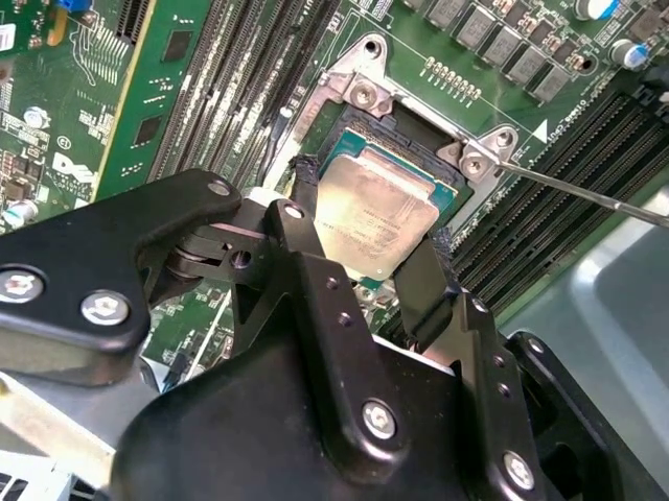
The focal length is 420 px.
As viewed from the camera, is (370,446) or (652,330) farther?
(652,330)

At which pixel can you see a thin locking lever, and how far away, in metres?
[585, 192], 0.109 metres

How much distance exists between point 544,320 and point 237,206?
140 millimetres

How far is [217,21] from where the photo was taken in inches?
5.02

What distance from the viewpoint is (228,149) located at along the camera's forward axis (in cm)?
15.1

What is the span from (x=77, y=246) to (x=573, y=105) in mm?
150

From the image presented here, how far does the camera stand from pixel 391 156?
5.48 inches

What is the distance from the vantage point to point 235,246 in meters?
0.102

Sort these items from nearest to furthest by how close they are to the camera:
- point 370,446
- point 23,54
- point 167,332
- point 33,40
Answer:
point 370,446 < point 33,40 < point 23,54 < point 167,332

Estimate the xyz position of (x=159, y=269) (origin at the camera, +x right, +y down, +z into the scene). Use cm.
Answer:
(-3.7, 0.5, 9.0)

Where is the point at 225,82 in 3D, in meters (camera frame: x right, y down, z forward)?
(-0.036, -0.055, 0.138)

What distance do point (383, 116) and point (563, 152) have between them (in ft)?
0.213

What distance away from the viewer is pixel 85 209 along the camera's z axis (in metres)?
0.077

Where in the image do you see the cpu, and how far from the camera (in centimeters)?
[376, 204], 14.1 centimeters

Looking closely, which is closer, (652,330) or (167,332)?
(652,330)

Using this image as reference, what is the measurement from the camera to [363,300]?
7.22 inches

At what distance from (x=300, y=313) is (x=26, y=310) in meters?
0.043

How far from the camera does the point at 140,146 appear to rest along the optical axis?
13.7cm

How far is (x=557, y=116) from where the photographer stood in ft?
0.463
